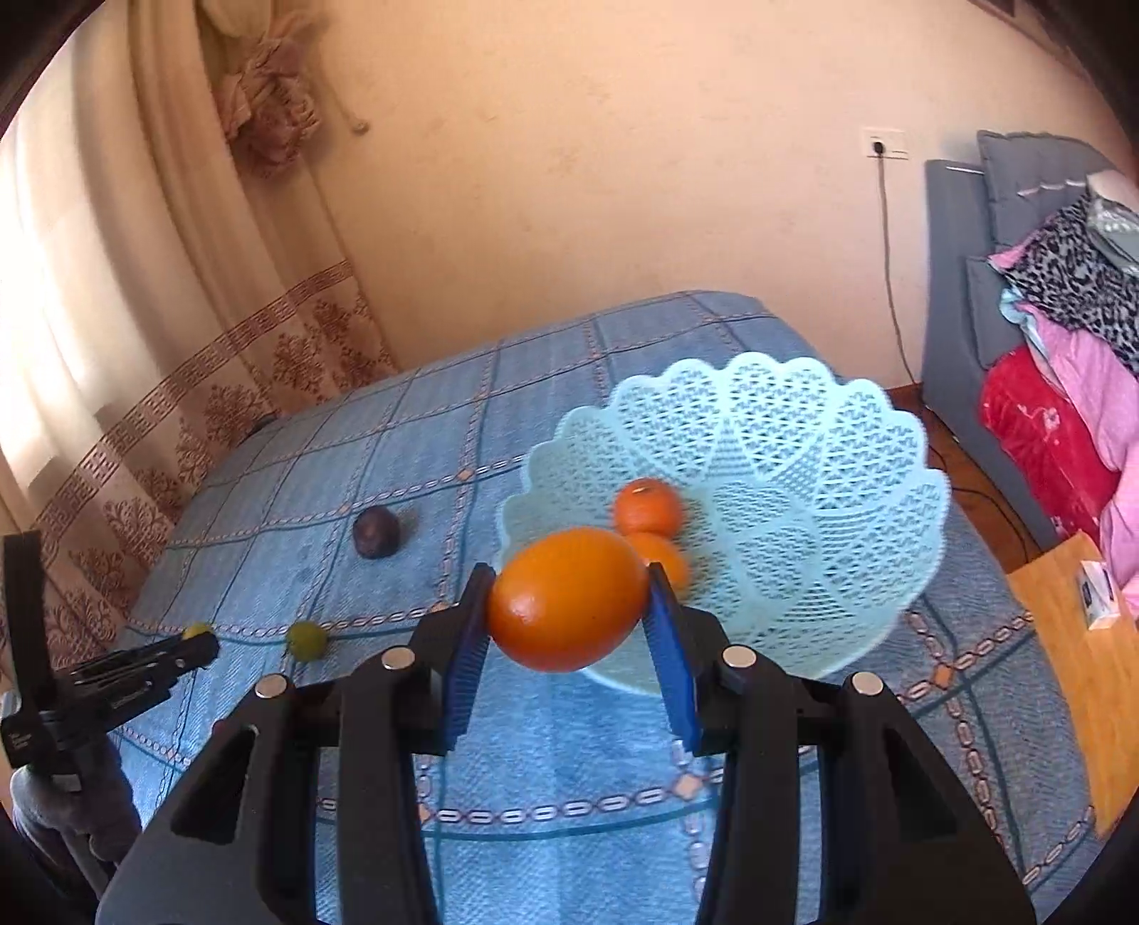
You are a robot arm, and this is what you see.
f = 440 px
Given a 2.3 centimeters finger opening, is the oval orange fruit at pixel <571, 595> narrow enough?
No

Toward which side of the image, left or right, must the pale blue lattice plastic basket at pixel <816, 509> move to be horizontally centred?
Left

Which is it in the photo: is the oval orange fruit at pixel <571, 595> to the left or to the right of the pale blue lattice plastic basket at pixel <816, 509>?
Left

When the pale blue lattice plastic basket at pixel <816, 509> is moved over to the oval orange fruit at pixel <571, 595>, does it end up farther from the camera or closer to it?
Closer

